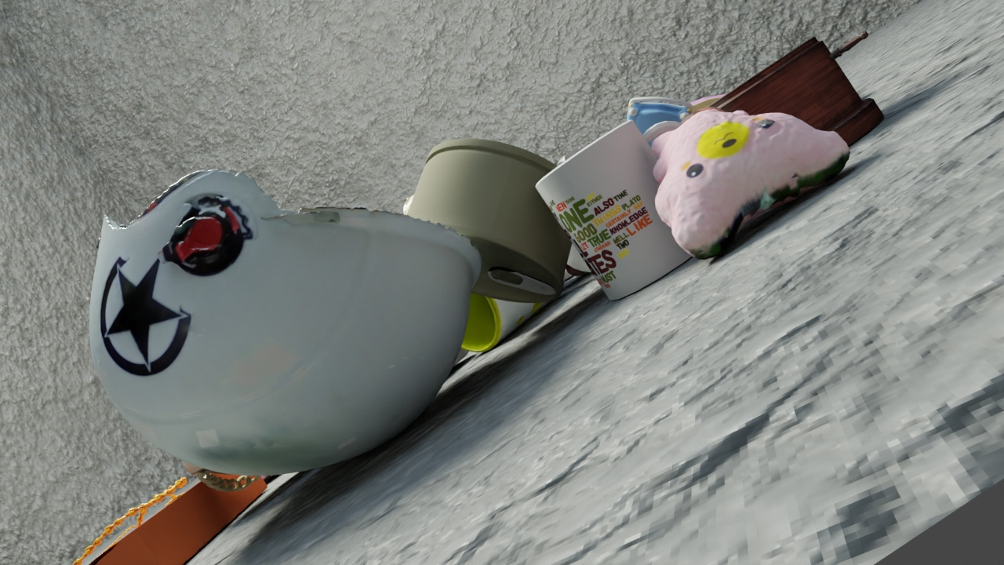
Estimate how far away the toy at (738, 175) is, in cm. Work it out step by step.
Endpoints: (675, 241), (836, 132)
True size ~ 10.8 cm
Size in pixels = sqrt((836 - 675)**2 + (241 - 132)**2) = 194 px
Focal length ~ 720 px
Distance = focal length * true size / size in pixels = 720 * 10.8 / 194 = 40.1 cm
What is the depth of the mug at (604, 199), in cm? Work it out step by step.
Endpoints: (581, 149), (664, 275)
True size ~ 9.7 cm
Size in pixels = sqrt((664 - 581)**2 + (275 - 149)**2) = 151 px
Distance = focal length * true size / size in pixels = 720 * 9.7 / 151 = 46.3 cm
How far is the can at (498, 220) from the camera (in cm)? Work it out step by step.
Endpoints: (407, 215), (552, 215)
True size ~ 10.9 cm
Size in pixels = 552 - 407 = 145 px
Distance = focal length * true size / size in pixels = 720 * 10.9 / 145 = 54.1 cm
